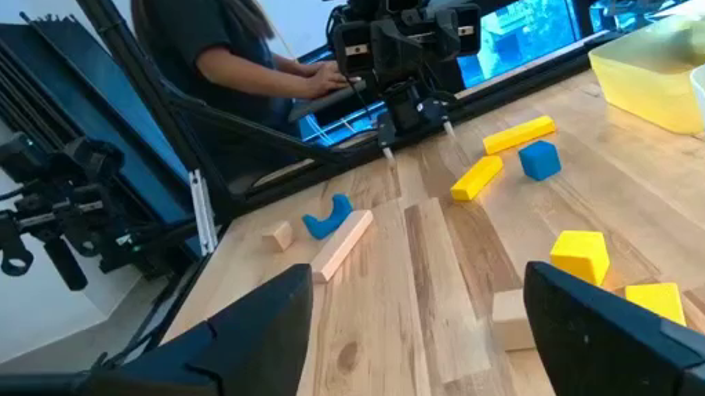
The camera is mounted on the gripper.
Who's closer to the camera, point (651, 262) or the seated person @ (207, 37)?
point (651, 262)

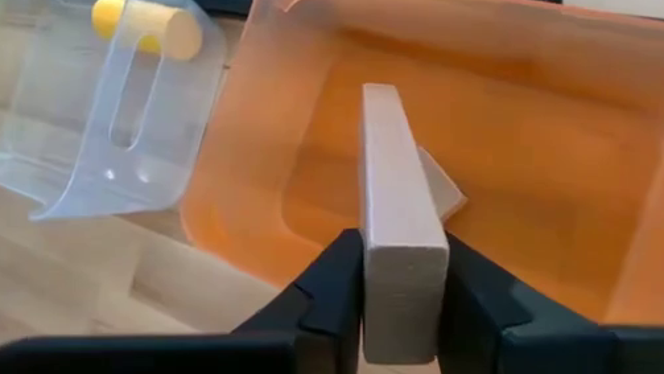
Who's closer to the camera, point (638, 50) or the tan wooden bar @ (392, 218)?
tan wooden bar @ (392, 218)

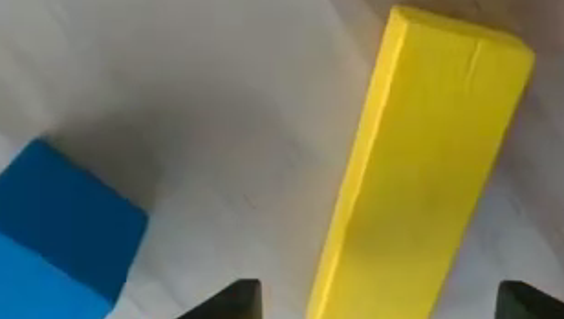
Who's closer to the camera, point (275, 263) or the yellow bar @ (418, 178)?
yellow bar @ (418, 178)

